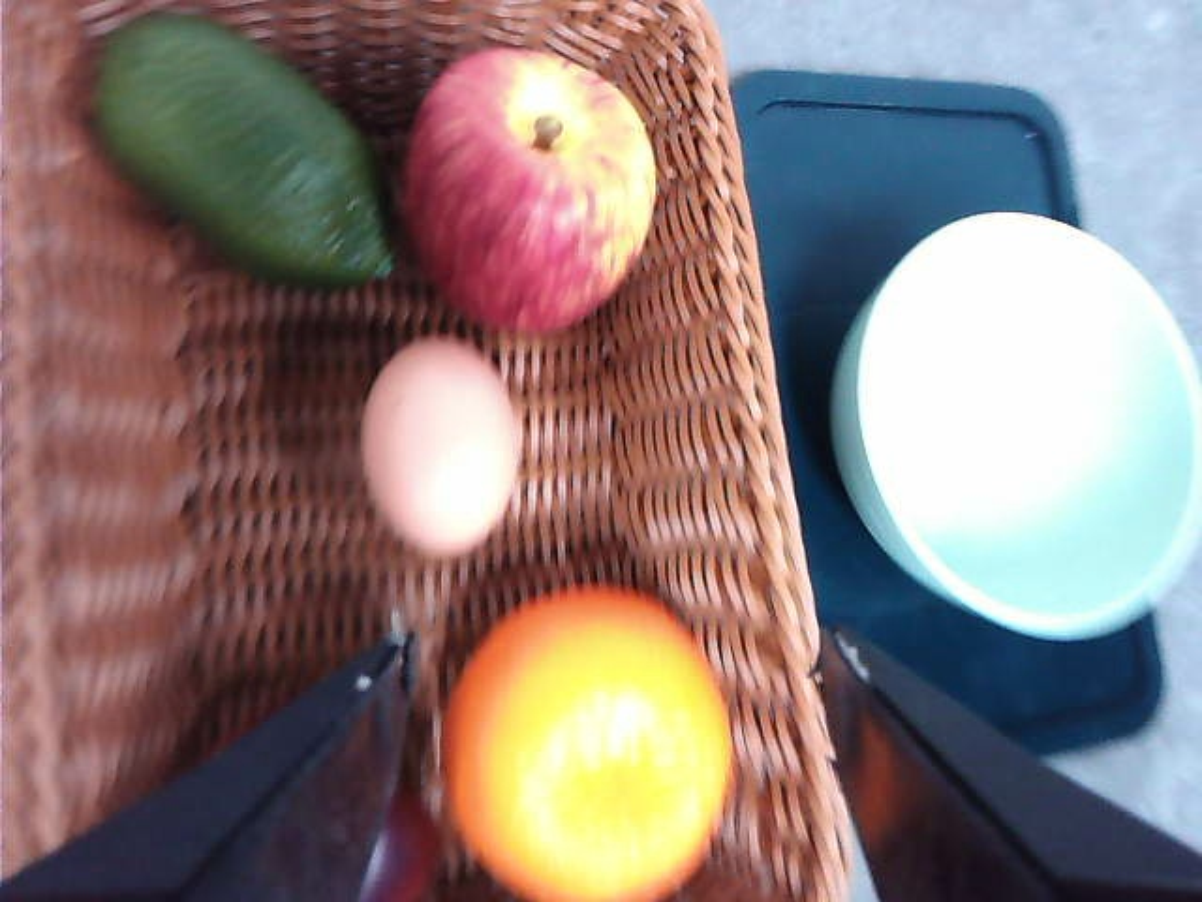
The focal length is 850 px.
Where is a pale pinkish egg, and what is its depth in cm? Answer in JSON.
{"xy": [440, 421], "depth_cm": 23.1}
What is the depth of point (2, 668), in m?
0.180
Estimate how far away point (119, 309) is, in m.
0.226
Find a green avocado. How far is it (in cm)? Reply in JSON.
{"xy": [211, 123], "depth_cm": 20.9}
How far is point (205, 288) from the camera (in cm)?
25.4
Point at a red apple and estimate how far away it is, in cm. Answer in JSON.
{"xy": [532, 160], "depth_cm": 21.5}
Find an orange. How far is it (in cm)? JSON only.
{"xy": [586, 741], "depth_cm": 20.9}
